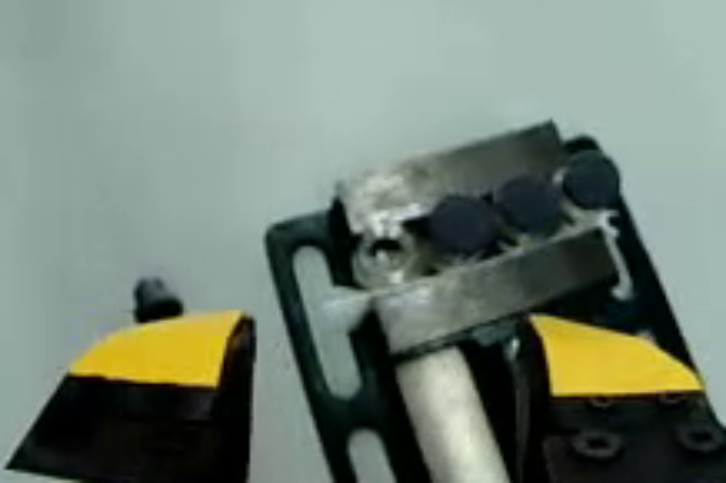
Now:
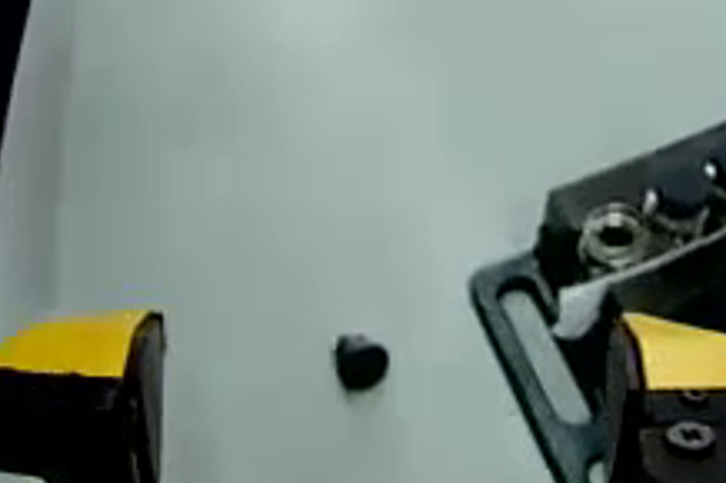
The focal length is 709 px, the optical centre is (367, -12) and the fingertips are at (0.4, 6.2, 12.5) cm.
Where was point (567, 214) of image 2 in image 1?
[351, 212]
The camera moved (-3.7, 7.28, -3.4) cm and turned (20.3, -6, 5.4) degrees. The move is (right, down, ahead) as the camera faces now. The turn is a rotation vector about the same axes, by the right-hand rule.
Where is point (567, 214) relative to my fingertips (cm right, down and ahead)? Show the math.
Same point in image 1: (351, 212)
Lens distortion: significant, but it mostly cancels in the depth
With the camera's turn undone = (351, 212) rotated by (-20.3, 6, -5.4) degrees = (470, 537)
Shift in y = 537 − 214 = 323 px
Pixels from centre = 537 − (-12) = 549 px
Depth = (focal length × move down − pixels from centre × move ahead) ÷ shift = (709 × 7.28 − 549 × (-3.4)) ÷ 323 = (5161.52 − (-1866.6)) ÷ 323 = 7028.12 ÷ 323 = 21.8 cm
Right of the camera ≈ 6.6 cm
Down from the camera ≈ 7.4 cm
Offset = (right, down, depth) − fingertips = (6.6, 7.4, 21.8) − (0.4, 6.2, 12.5) = (6.2, 1.2, 9.3) cm
If I closed now, would that point be between the fingertips? no
